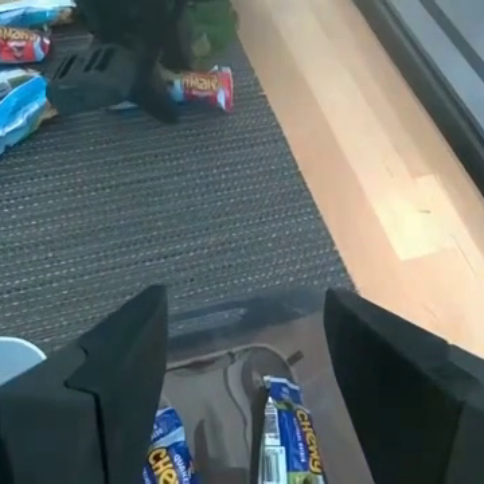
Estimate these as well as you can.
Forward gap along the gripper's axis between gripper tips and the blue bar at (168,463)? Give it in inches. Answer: About 3.0 inches
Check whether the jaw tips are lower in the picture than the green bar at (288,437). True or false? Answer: False
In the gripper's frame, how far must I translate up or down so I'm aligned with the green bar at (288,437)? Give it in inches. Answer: Down by 4.9 inches
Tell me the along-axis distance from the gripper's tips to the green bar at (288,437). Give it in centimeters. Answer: About 8.7 centimeters
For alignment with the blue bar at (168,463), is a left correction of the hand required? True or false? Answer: True
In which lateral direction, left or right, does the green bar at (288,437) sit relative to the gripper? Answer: Right
